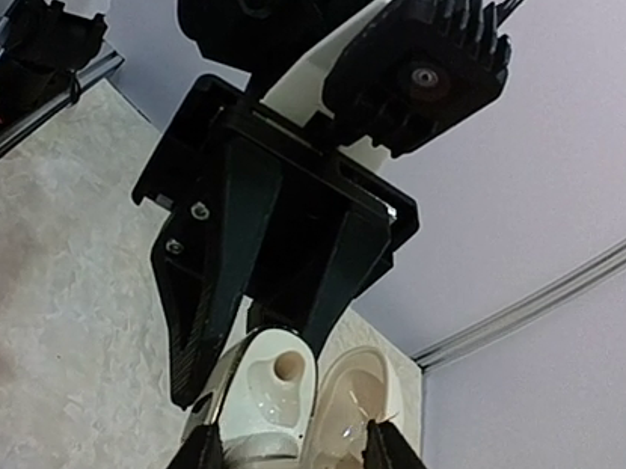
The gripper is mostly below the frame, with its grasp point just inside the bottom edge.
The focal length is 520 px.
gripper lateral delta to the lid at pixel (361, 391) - 1.6 cm right
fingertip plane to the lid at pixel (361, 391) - 1.8 cm
